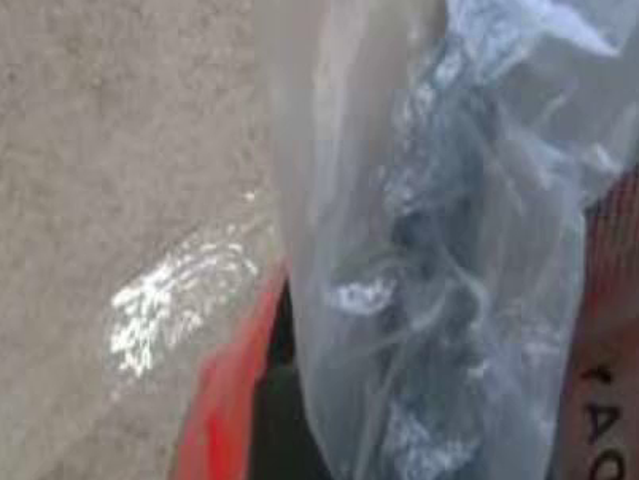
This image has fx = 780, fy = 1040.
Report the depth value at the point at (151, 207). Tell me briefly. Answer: Roughly 51.0 centimetres.
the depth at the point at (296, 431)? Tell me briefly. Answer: Approximately 11.1 centimetres.
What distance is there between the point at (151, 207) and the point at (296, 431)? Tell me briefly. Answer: Roughly 41.4 centimetres in a straight line.
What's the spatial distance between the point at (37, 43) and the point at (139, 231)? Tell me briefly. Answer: Roughly 11.7 centimetres.
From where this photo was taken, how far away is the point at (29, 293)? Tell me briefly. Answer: Looks like 47.0 centimetres.
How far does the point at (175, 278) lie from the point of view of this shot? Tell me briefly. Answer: Approximately 50.0 centimetres.
